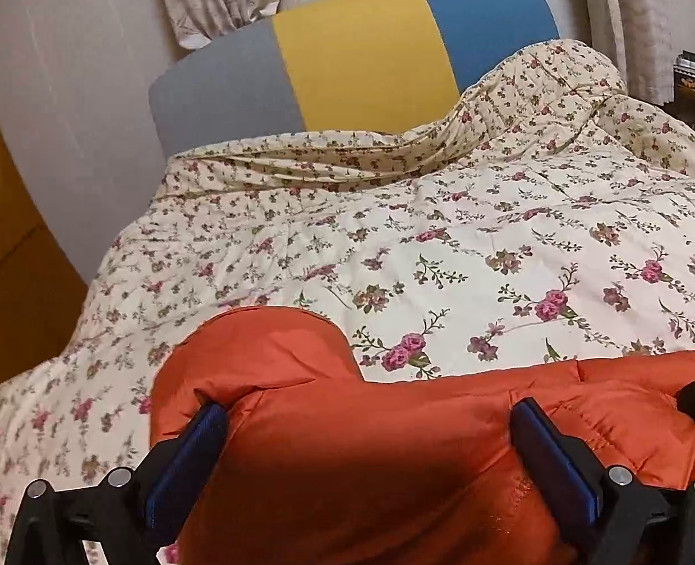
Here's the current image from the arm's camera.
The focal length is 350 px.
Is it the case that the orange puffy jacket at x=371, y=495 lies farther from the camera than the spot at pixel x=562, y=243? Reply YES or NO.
NO.
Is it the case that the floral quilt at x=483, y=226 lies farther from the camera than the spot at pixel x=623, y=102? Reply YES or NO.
NO.
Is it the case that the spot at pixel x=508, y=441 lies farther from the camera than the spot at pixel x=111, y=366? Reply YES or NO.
NO.
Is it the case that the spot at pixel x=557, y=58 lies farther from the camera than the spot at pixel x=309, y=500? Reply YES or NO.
YES.
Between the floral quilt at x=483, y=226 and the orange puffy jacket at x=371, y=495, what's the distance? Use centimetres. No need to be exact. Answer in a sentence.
It comes to 26 centimeters.
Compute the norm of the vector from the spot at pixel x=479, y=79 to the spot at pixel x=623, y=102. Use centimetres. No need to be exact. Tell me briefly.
Roughly 38 centimeters.
